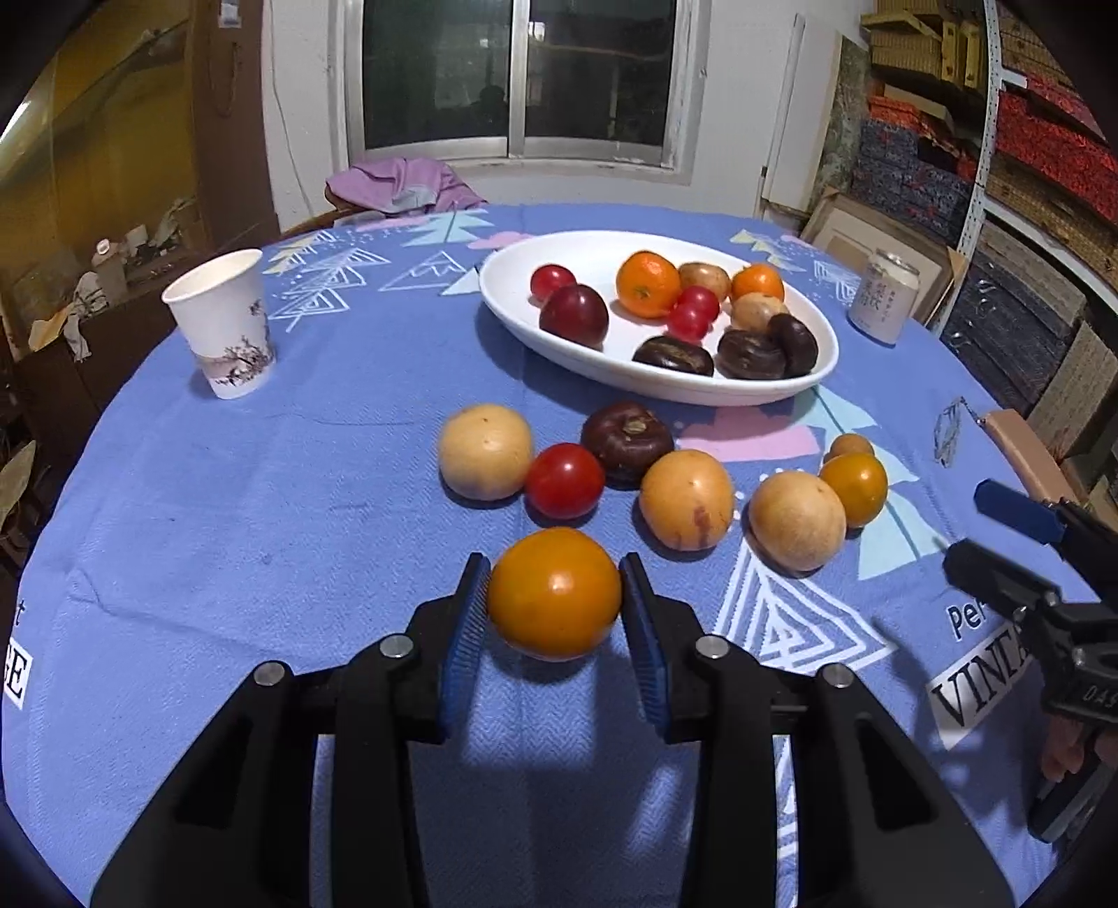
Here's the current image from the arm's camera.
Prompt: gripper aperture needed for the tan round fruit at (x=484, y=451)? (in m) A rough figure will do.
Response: I'd estimate 0.04 m.

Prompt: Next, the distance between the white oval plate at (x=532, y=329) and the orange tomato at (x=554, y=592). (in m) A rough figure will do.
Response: Best guess: 0.15 m.

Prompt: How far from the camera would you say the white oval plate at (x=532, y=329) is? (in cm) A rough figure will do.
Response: Somewhere near 21 cm.

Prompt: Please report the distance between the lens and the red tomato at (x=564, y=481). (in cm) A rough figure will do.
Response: That's 16 cm.

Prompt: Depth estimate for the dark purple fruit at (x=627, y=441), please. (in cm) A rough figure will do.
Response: 18 cm.

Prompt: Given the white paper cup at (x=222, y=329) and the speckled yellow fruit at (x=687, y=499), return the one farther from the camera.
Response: Probably the white paper cup.

